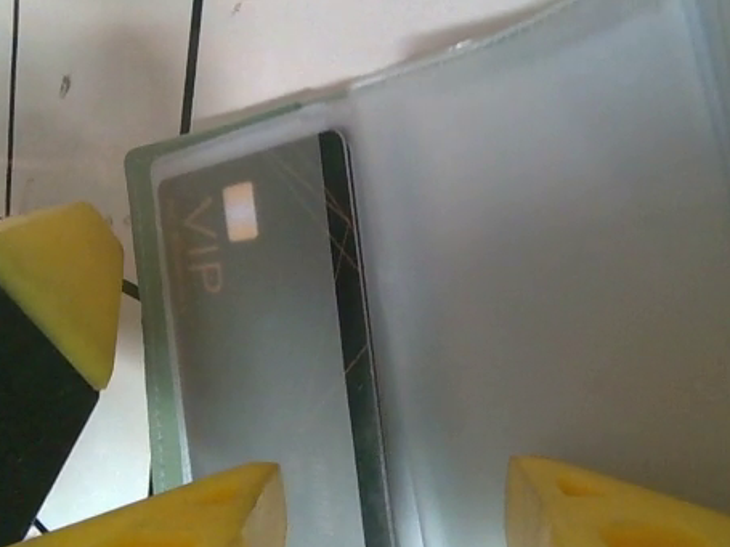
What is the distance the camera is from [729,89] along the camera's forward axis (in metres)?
0.080

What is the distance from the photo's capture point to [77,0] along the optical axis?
0.182m

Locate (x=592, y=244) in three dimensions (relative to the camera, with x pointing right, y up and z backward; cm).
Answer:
(3.3, 0.4, -9.1)

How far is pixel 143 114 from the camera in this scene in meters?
0.165

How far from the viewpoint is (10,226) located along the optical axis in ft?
0.361

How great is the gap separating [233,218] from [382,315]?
43mm

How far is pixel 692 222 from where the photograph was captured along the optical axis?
0.083 metres

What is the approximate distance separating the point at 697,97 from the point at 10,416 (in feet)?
0.374

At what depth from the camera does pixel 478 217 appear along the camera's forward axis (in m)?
0.101

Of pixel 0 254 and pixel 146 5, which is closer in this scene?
pixel 0 254

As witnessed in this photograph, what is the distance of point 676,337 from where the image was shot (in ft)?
0.281

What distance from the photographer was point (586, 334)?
0.092m

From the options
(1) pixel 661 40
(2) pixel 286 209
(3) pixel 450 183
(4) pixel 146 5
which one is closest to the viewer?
(1) pixel 661 40

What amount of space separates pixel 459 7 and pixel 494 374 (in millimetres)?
61

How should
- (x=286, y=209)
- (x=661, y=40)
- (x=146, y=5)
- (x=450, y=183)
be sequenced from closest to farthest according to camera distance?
(x=661, y=40) < (x=450, y=183) < (x=286, y=209) < (x=146, y=5)

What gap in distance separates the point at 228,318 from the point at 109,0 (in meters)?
0.098

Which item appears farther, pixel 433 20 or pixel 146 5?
pixel 146 5

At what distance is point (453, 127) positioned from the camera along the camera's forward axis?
104 mm

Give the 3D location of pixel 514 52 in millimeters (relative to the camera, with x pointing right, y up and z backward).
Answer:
(23, 35, -98)

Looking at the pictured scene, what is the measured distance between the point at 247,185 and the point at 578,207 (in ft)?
0.228

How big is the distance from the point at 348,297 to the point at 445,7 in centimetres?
5.3

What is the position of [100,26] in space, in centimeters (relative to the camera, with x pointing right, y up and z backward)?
(-7.4, 6.9, -17.5)

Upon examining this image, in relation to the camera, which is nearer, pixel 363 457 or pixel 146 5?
pixel 363 457
